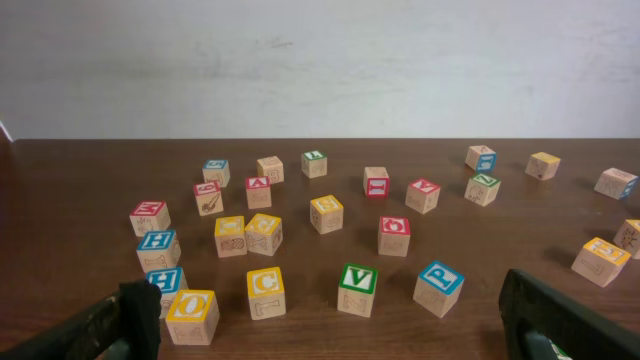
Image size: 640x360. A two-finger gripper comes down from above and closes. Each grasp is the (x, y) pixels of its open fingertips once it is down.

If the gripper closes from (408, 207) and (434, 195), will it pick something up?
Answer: Yes

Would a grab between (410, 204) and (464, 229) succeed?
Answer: No

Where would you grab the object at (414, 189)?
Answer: [[399, 190], [450, 210]]

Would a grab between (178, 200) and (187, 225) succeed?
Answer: No

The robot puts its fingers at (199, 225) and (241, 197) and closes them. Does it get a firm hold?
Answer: No

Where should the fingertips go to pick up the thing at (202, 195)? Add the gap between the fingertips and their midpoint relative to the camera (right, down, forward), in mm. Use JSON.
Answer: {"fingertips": [[192, 202], [227, 208]], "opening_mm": 49, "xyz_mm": [-142, 31, 416]}

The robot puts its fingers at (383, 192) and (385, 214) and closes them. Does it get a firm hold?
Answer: No

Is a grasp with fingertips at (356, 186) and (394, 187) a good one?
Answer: Yes

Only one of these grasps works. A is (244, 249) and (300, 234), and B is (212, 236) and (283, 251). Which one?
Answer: B

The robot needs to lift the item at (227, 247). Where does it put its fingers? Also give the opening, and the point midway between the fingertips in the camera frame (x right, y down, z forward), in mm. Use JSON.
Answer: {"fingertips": [[212, 242], [286, 245]], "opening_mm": 82, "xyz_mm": [-79, 68, 355]}

